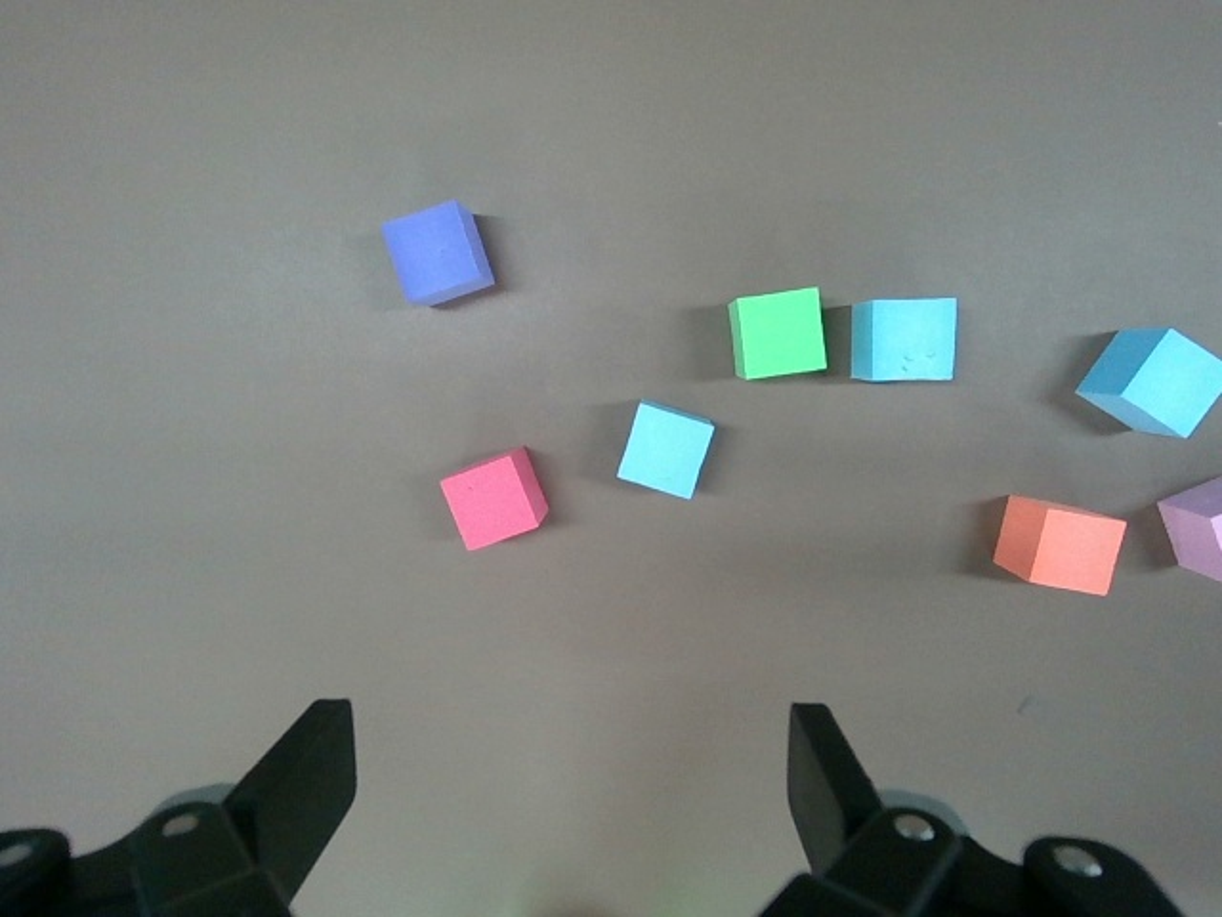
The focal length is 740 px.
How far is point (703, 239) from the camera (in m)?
0.598
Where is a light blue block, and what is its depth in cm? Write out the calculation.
Pixel: (669, 440)
Edge pixels: (654, 487), (678, 411)
Size in the image = √((678 − 654)² + (487 − 411)²) = 80 px
Actual size ≈ 6.1 cm
Depth = focal length × actual size ÷ size in the image = 740 × 6.1 ÷ 80 = 56.4 cm
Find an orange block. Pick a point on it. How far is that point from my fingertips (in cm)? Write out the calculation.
Where the fingertips would meet: at (570, 746), depth ≈ 16.4 cm
Orange block: at (1054, 545), depth ≈ 56.4 cm
Ahead = object depth − fingertip depth = 56.4 − 16.4 = 40.0 cm
Right of the fingertips ≈ 34.7 cm
Down from the fingertips ≈ -0.2 cm
Total distance = √(ahead² + right² + down²) = √(40.0² + 34.7² + (-0.2)²) = 53.0 cm
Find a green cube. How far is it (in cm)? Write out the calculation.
Pixel: (774, 325)
Edge pixels: (733, 340), (822, 328)
Size in the image = √((822 − 733)² + (340 − 328)²) = 90 px
Actual size ≈ 6.5 cm
Depth = focal length × actual size ÷ size in the image = 740 × 6.5 ÷ 90 = 53.4 cm
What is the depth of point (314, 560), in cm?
65.4
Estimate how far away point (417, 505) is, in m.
0.642
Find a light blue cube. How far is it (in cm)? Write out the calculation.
Pixel: (1156, 381)
Edge pixels: (1127, 425), (1183, 337)
Size in the image = √((1183 − 1127)² + (425 − 337)²) = 104 px
Actual size ≈ 7.8 cm
Depth = focal length × actual size ÷ size in the image = 740 × 7.8 ÷ 104 = 55.5 cm
